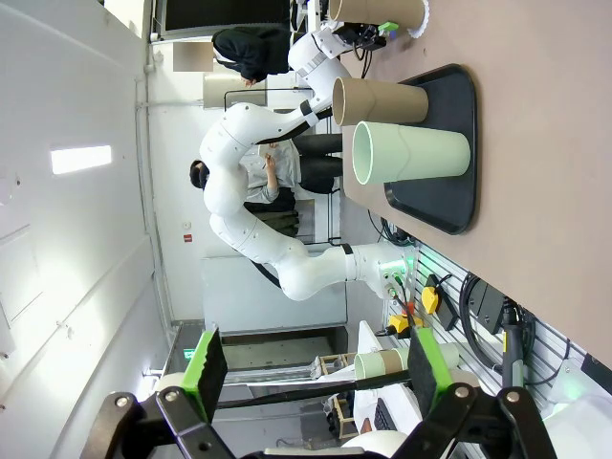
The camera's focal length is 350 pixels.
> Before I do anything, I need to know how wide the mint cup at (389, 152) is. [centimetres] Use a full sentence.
The true width of the mint cup at (389, 152) is 7.1 cm.
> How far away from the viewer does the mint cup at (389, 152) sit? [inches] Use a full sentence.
The mint cup at (389, 152) lies at roughly 16.8 in from the camera.
